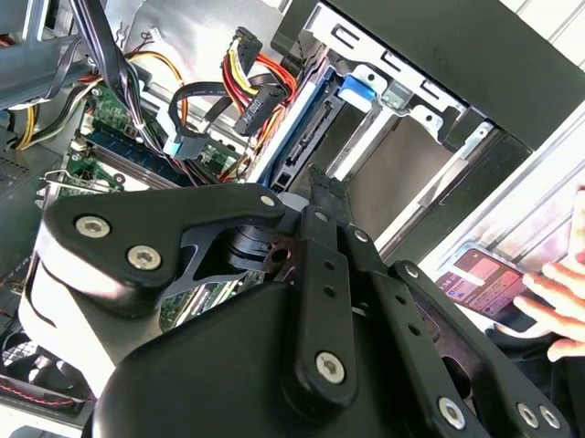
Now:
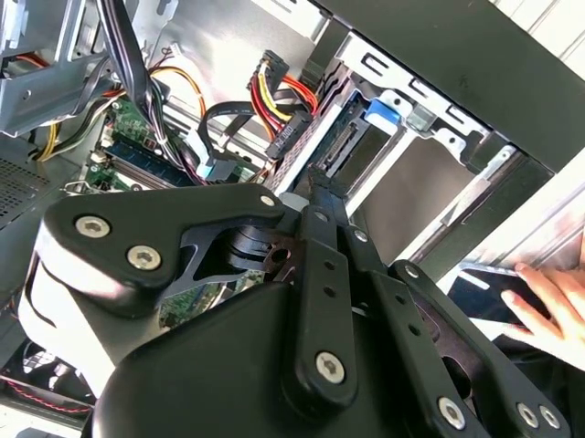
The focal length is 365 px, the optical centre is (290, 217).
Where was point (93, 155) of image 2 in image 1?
[73, 143]
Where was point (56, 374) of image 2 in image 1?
[36, 367]
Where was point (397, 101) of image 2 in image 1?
[371, 77]
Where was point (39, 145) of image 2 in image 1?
[18, 133]
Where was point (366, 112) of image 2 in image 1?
[340, 89]
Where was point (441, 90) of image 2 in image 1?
[413, 63]
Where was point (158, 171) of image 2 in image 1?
[140, 159]
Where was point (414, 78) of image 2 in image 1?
[386, 50]
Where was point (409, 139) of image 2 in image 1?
[385, 117]
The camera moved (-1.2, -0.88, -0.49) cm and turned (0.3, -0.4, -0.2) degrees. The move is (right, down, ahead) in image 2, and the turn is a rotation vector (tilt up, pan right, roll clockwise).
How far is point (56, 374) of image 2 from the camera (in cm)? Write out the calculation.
Match in image 1: (36, 367)
Lens distortion: small
Without the rotation = (36, 367) rotated by (-0.3, 0.4, 0.2) degrees = (39, 368)
Disparity in x = 39 - 56 = -17 px
Pixels from centre = 39 - 290 = -251 px
Depth = (focal length × move right - pixels from centre × move ahead) / disparity = (365 × (-1.2) - (-251) × (-0.49)) / (-17) = (-438 - 122.99) / (-17) = -560.99 / (-17) = 33.0 cm
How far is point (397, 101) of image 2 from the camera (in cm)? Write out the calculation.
Match in image 1: (371, 77)
Lens distortion: small
Without the rotation = (371, 77) rotated by (-0.3, 0.4, 0.2) degrees = (374, 79)
Disparity in x = 374 - 397 = -23 px
Pixels from centre = 374 - 290 = 84 px
Depth = (focal length × move right - pixels from centre × move ahead) / disparity = (365 × (-1.2) - 84 × (-0.49)) / (-23) = (-438 - (-41.16)) / (-23) = -396.84 / (-23) = 17.3 cm
